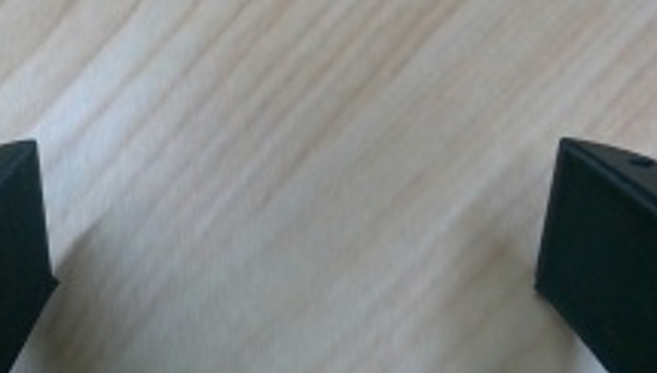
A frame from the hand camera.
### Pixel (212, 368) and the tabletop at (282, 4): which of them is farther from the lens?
The tabletop at (282, 4)

